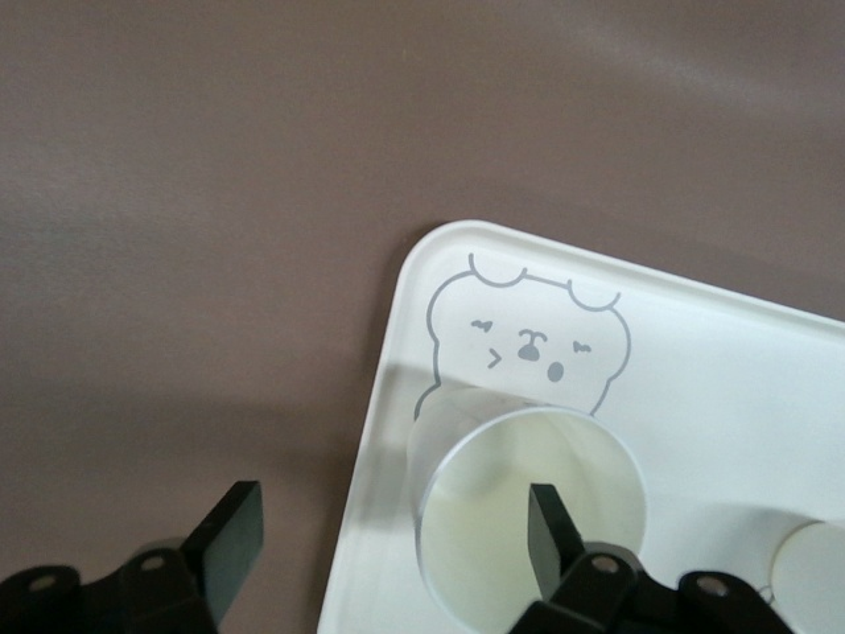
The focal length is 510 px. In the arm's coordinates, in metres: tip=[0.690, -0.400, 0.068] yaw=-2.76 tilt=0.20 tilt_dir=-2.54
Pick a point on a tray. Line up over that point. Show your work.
Tray: pixel (717, 383)
Going straight down, the gripper lands at: (375, 458)
Error right in the image ≈ 0.174 m
Error up in the image ≈ 0.024 m
Image right, in the arm's axes = (cos(yaw), sin(yaw)) = (cos(-2.76), sin(-2.76)) = (-0.928, -0.372)
Image up, in the arm's axes = (-sin(yaw), cos(yaw)) = (0.372, -0.928)
Move = error right × image right + error up × image up = 0.174 × (-0.928, -0.372) + 0.024 × (0.372, -0.928) = (-0.153, -0.087) m
Target = tip + move = (0.690, -0.400) + (-0.153, -0.087) = (0.537, -0.487) m
Distance to move = √((-0.153)² + (-0.087)²) = 0.176 m
Lined up before the move (within 0.02 m)? 0.176 ≥ 0.02, so no
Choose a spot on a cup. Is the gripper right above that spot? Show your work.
Cup: pixel (482, 542)
Going straight down, the gripper lands at: (375, 458)
Error right in the image ≈ 0.041 m
Error up in the image ≈ -0.030 m
Image right, in the arm's axes = (cos(yaw), sin(yaw)) = (cos(-2.76), sin(-2.76)) = (-0.928, -0.372)
Image up, in the arm's axes = (-sin(yaw), cos(yaw)) = (0.372, -0.928)
Move = error right × image right + error up × image up = 0.041 × (-0.928, -0.372) + (-0.030) × (0.372, -0.928) = (-0.049, 0.013) m
Target = tip + move = (0.690, -0.400) + (-0.049, 0.013) = (0.641, -0.387) m
Distance to move = √((-0.049)² + 0.013²) = 0.051 m
Lined up (within 0.02 m)? 0.051 ≥ 0.02, so no
